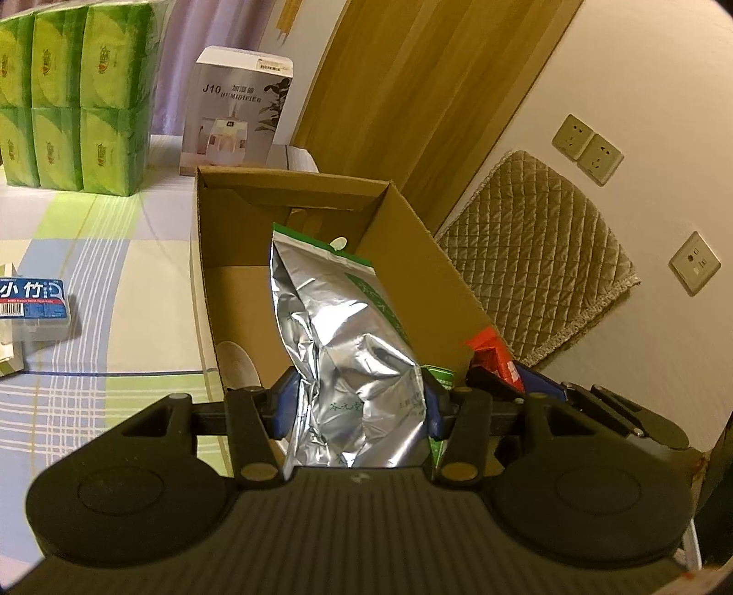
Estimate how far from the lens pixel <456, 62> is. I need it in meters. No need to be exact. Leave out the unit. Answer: 0.57
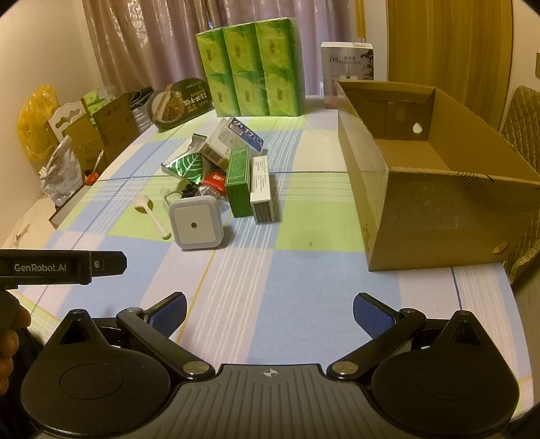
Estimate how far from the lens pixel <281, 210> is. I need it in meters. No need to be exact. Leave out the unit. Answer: 0.36
